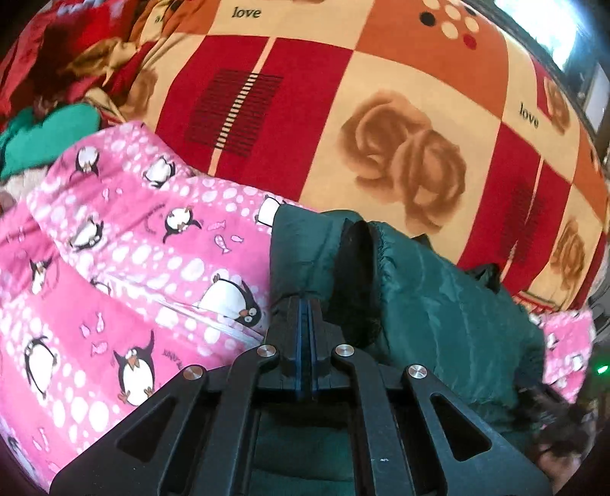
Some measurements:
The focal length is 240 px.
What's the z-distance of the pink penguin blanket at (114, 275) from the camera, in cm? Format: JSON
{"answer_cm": 17}

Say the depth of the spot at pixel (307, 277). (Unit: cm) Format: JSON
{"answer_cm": 17}

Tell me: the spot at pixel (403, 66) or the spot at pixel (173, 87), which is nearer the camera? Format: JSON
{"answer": "spot at pixel (403, 66)"}

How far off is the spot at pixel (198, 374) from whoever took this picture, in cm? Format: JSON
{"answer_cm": 6}

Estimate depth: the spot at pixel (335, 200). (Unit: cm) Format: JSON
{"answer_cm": 31}

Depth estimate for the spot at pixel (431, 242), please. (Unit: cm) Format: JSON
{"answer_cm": 31}

